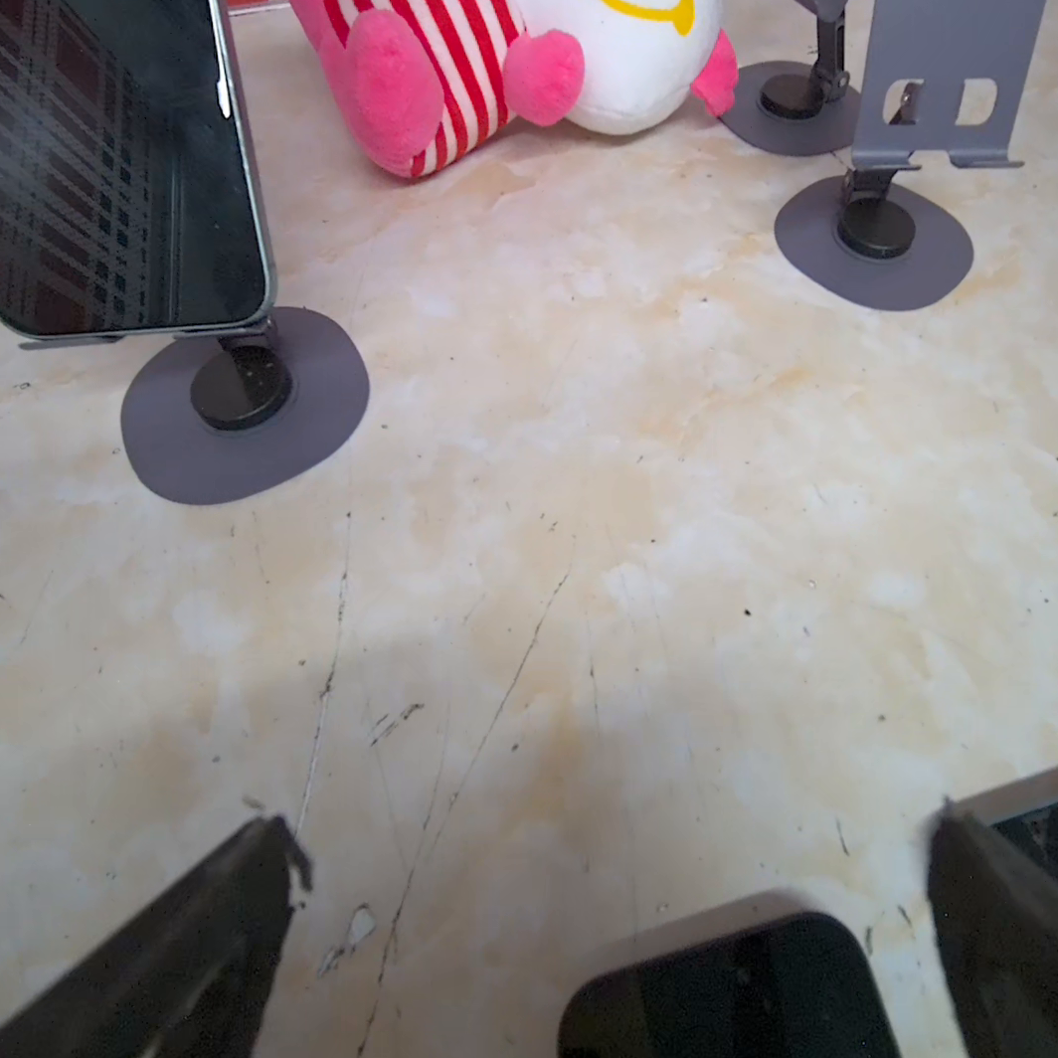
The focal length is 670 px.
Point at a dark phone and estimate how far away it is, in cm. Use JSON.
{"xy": [758, 1006], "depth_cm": 14.8}
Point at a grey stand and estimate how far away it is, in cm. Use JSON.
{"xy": [194, 463], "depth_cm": 22.9}
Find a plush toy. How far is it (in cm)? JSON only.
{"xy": [546, 16], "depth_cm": 28.3}
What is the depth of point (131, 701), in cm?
18.8
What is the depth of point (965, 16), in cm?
22.9
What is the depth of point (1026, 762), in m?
0.18
